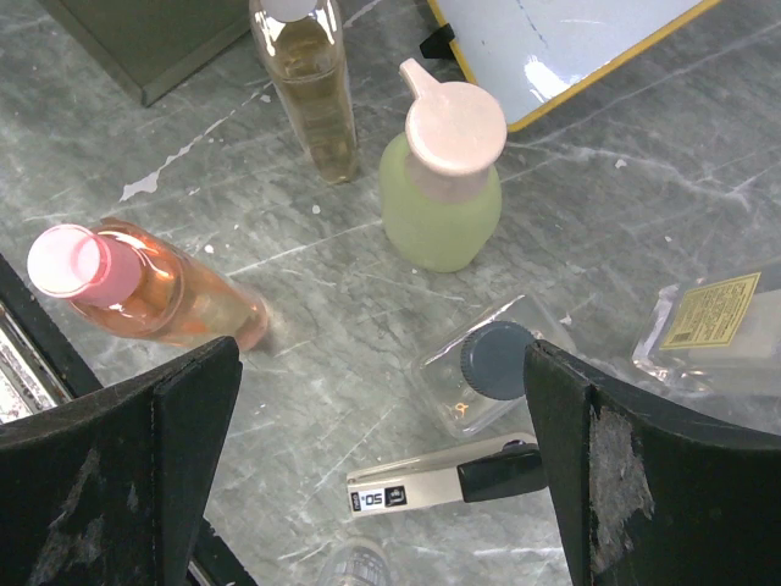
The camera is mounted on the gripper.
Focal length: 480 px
Operator: How far are you from the yellow label at [720, 324]? Measure from the fingertips. I need it in inches.
Robot: ~9.7 inches
